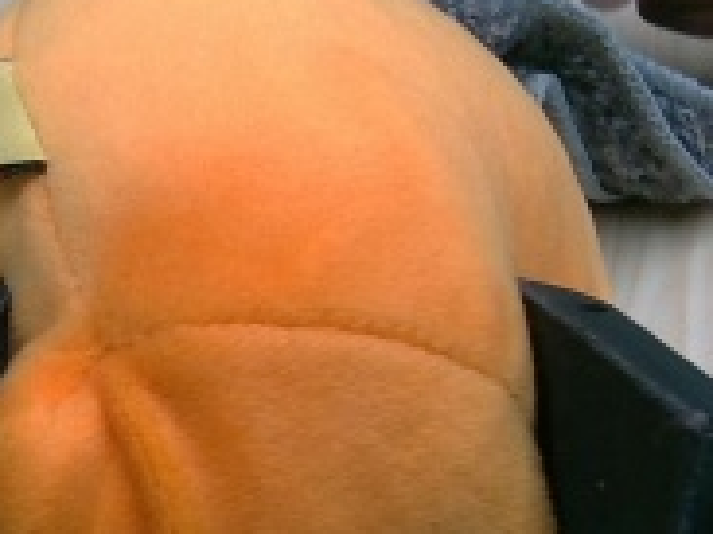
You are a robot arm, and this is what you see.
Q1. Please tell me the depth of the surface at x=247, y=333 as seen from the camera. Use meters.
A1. I'd estimate 0.074 meters.

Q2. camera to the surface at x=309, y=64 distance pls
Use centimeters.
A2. Approximately 8.5 centimeters.

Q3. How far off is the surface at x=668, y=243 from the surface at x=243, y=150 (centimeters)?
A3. approx 19.0 centimeters

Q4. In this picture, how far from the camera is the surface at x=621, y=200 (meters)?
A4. 0.257 meters, roughly.

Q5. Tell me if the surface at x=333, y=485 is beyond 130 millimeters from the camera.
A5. no

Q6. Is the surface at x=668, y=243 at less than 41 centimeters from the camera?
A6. yes

